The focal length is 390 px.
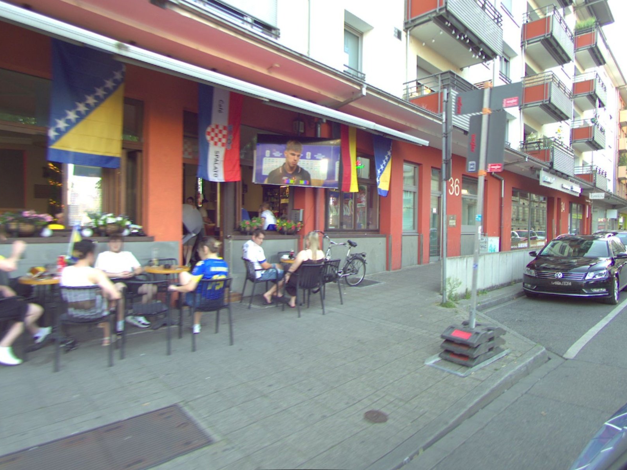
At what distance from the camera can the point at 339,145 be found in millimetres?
8598

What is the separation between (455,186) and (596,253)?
4.99 metres

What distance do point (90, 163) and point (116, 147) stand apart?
3.00 ft

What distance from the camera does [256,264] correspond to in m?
6.50

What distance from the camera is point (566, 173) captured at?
768 inches

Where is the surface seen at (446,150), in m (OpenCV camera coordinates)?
(2.36, -1.45, 6.95)

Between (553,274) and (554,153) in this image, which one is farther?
(554,153)

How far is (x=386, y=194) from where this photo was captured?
991 centimetres

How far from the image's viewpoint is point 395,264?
35.5 ft

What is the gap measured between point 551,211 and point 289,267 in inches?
866

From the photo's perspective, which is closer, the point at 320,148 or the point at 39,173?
the point at 320,148

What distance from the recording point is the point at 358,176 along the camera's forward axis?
1008cm

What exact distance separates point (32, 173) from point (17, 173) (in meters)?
0.36

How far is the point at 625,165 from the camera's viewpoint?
4045 centimetres

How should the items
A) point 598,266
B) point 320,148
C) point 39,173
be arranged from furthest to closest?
point 39,173 > point 598,266 > point 320,148

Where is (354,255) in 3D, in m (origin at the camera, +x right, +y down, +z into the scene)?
(0.89, 0.43, 8.55)

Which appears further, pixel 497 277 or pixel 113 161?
pixel 497 277

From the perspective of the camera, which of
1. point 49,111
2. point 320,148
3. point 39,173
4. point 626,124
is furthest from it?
point 626,124

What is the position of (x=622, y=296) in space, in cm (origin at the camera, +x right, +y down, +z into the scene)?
(667, 129, 859)

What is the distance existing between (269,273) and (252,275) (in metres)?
0.29

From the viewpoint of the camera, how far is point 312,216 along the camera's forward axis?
8395 mm

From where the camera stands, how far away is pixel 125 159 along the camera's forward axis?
21.3ft

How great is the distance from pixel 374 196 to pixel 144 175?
667 centimetres
